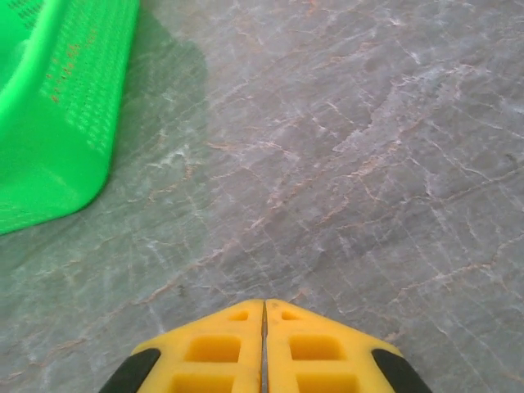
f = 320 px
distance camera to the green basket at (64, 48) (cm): 20.6
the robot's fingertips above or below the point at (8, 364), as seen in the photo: above
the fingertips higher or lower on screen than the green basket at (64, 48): lower
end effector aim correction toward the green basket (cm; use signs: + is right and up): (-13.1, +6.7)
